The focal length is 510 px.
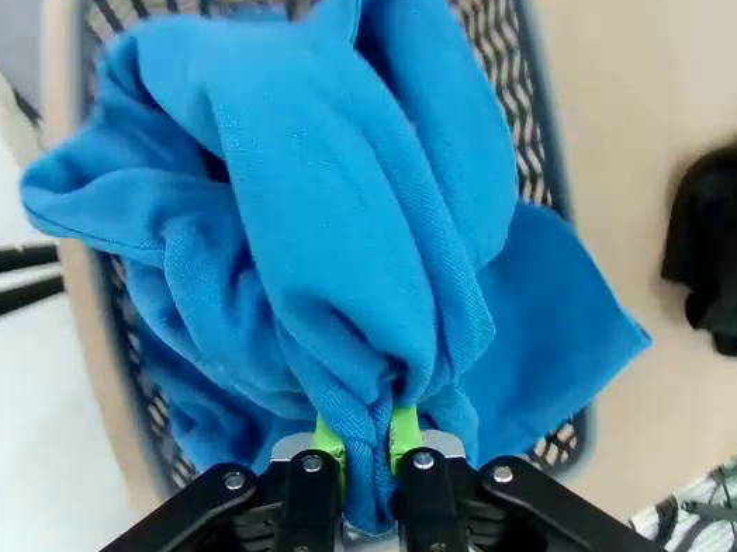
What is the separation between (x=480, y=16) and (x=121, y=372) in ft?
0.86

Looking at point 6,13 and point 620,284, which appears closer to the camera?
point 620,284

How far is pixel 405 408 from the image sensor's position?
124 millimetres

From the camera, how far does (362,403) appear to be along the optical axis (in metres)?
0.12

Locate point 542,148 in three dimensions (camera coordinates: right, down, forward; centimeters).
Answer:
(8.7, -6.4, 24.1)

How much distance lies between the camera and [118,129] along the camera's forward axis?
0.442 ft

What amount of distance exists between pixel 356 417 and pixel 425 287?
0.04 metres

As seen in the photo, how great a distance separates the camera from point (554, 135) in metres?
0.23

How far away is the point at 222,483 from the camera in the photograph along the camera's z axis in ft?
0.33

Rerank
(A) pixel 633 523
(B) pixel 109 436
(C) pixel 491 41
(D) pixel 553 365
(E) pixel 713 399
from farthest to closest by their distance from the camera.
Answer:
(A) pixel 633 523
(E) pixel 713 399
(B) pixel 109 436
(C) pixel 491 41
(D) pixel 553 365

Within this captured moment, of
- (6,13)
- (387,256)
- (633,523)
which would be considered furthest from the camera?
(6,13)

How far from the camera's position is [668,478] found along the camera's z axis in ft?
1.45

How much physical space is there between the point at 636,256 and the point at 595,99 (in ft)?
0.46

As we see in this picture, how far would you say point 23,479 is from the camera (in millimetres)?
492

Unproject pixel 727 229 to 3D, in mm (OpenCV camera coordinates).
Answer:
(299, -37, 351)

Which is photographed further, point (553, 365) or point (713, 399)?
point (713, 399)

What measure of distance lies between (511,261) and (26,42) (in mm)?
1383

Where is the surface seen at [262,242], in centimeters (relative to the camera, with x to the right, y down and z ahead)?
(-2.3, -0.7, 11.1)

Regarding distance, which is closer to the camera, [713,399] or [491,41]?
[491,41]

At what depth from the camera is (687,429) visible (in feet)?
1.44

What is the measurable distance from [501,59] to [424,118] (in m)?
0.16

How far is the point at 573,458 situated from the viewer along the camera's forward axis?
0.26 metres

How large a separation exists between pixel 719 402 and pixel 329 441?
51.6 cm
